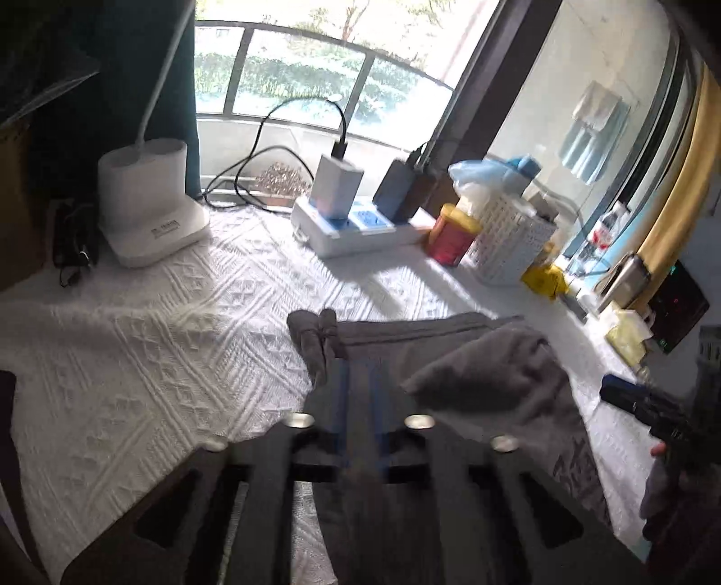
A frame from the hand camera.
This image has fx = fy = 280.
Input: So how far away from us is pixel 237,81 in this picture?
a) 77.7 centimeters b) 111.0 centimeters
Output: b
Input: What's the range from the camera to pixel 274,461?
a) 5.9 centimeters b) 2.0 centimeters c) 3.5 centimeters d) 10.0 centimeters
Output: a
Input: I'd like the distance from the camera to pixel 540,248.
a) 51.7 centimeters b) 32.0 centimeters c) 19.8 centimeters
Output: b
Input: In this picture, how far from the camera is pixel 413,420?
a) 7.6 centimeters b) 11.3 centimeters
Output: a
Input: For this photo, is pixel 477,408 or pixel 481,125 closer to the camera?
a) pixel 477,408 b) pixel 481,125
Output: a
